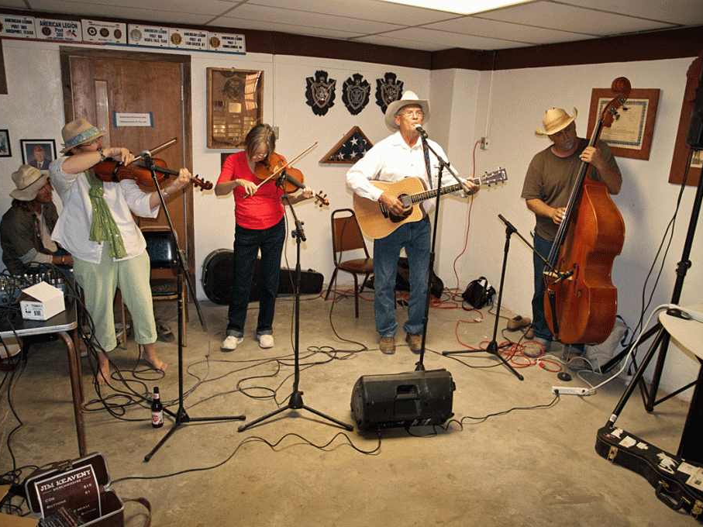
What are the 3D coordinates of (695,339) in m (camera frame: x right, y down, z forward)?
(1.59, 0.35, 2.51)

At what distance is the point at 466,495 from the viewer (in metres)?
2.54

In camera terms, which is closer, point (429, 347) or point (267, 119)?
point (429, 347)

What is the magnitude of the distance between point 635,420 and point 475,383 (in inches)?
37.8

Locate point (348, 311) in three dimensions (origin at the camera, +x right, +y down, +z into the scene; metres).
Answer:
(-0.03, 0.44, 4.84)

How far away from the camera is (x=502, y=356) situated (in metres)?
4.02

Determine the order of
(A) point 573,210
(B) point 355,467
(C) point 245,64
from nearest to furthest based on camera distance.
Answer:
(B) point 355,467, (A) point 573,210, (C) point 245,64

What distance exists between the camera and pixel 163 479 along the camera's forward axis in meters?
2.54

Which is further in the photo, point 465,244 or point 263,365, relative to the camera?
point 465,244

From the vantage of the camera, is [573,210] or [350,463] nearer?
[350,463]

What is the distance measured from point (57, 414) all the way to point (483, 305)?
11.9 feet

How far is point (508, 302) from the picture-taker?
5114 millimetres

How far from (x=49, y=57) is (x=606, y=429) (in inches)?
183

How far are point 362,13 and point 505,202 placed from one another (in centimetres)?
230

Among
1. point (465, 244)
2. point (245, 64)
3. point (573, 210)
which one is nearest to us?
point (573, 210)

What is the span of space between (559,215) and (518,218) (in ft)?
4.18

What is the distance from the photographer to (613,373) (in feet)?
12.9

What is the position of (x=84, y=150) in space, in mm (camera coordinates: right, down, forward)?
(-1498, -634, 2969)

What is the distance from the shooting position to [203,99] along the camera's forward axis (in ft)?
15.1

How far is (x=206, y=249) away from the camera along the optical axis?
4.90 metres

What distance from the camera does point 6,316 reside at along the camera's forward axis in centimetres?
235

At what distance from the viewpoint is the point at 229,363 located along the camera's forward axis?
12.3ft

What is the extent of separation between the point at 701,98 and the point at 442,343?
2.35 meters
